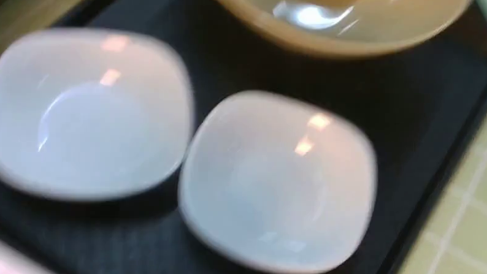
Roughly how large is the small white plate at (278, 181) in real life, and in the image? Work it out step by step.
Real span ≈ 12.9 cm
Opposite edges: (186, 156), (370, 215)
Span in the image = √((370 - 186)² + (215 - 156)²) = 193 px
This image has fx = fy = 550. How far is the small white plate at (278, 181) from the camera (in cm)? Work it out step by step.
Depth = focal length · real span / span in the image = 550 · 12.9 / 193 = 36.8 cm
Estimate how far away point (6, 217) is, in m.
0.355
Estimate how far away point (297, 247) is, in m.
0.371
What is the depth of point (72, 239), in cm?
35.8
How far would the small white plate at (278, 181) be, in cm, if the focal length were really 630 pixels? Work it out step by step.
Depth = focal length · real span / span in the image = 630 · 12.9 / 193 = 42.1 cm
